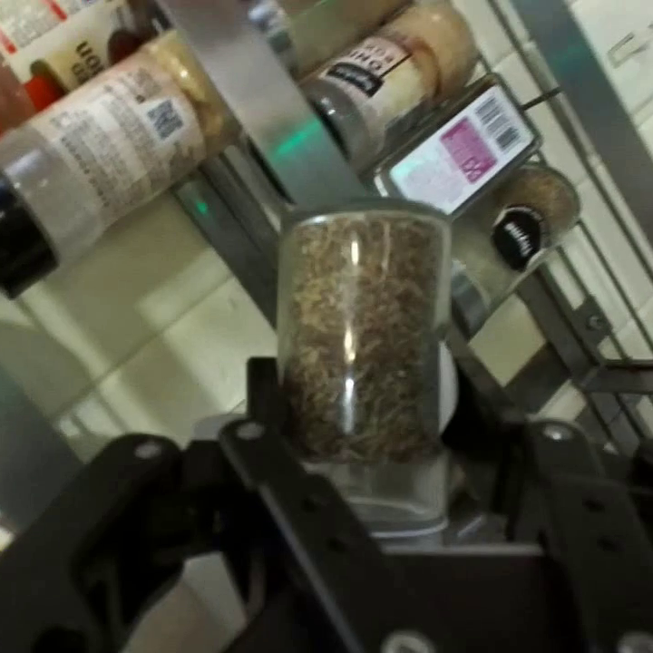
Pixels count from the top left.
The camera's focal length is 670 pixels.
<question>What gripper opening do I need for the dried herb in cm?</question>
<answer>3.7</answer>
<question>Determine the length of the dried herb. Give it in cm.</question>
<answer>5.6</answer>
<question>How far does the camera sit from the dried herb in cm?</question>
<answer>14.9</answer>
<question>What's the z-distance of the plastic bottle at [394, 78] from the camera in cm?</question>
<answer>27.6</answer>
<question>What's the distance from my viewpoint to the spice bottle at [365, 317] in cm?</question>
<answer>14.9</answer>
